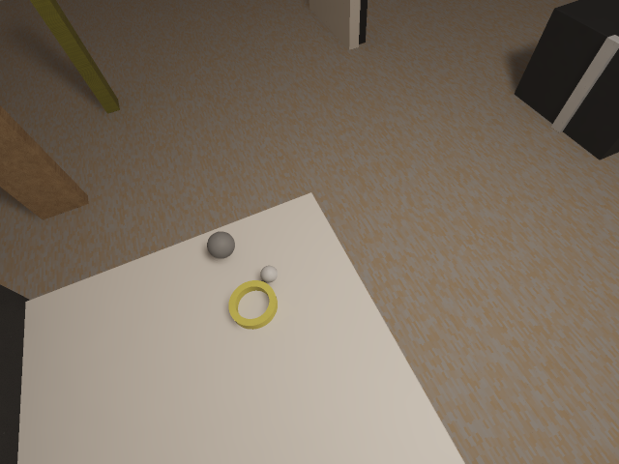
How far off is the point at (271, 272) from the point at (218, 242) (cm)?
14.6

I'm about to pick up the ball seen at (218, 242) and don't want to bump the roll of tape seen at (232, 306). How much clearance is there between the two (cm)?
8.5

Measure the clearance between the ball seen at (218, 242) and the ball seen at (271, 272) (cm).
9.0

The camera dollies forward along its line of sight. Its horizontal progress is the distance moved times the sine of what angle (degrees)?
33

